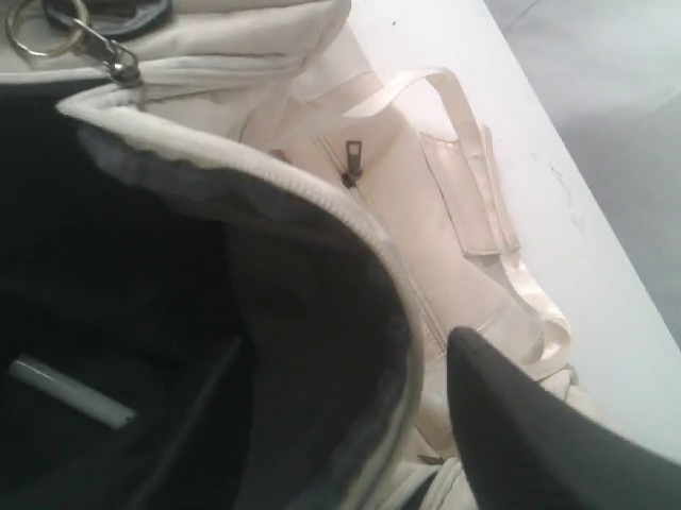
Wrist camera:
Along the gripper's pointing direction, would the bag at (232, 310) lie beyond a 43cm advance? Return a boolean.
false
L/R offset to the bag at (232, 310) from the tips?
I'd say 6.3cm left.
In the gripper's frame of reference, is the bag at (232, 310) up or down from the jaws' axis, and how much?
It's 8.0cm down in the gripper's frame.
